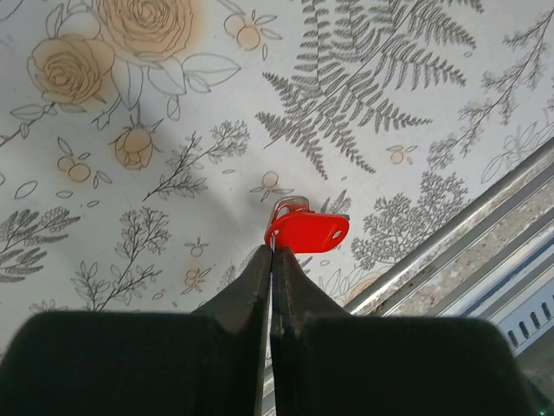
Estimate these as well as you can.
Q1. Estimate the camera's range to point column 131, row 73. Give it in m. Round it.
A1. 0.14 m

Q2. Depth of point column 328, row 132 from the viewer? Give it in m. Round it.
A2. 0.17 m

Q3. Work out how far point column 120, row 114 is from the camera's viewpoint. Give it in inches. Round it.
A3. 6 in

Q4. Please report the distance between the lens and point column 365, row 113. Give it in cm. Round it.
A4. 18 cm

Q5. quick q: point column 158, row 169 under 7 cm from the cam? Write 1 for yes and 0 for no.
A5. 0

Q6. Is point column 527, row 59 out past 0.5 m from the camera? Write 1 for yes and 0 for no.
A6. 0

